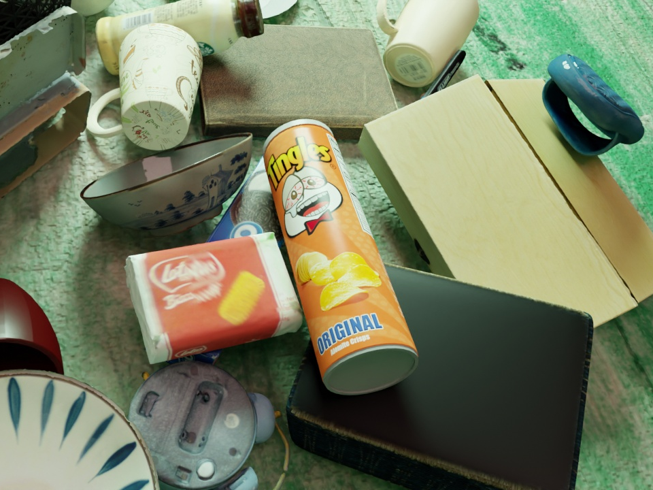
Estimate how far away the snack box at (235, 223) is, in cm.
53.1
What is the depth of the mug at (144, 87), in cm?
58.7
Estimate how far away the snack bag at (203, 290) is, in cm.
45.0
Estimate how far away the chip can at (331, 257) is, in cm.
45.7
